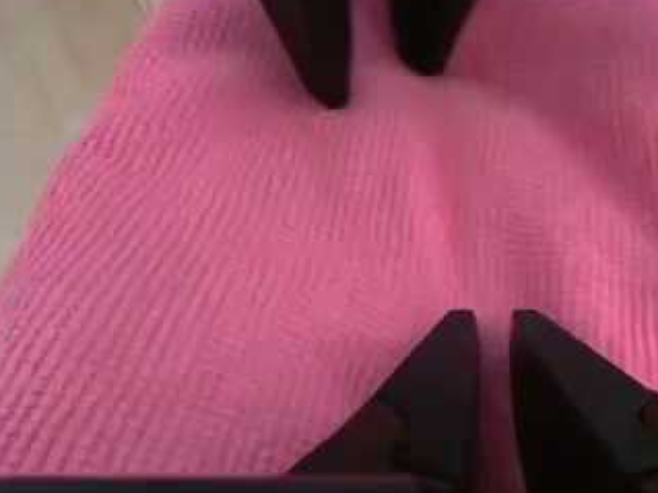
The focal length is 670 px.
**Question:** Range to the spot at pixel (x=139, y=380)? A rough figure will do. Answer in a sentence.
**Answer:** In this image, the depth of the spot at pixel (x=139, y=380) is roughly 111 millimeters.

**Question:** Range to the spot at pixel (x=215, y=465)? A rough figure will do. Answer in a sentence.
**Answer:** In this image, the depth of the spot at pixel (x=215, y=465) is roughly 104 millimeters.

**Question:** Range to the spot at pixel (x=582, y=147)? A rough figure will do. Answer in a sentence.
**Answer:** In this image, the depth of the spot at pixel (x=582, y=147) is roughly 123 millimeters.

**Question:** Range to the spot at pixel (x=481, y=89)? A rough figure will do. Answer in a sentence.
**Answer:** In this image, the depth of the spot at pixel (x=481, y=89) is roughly 137 millimeters.

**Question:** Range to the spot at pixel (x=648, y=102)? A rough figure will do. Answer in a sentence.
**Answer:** In this image, the depth of the spot at pixel (x=648, y=102) is roughly 120 millimeters.

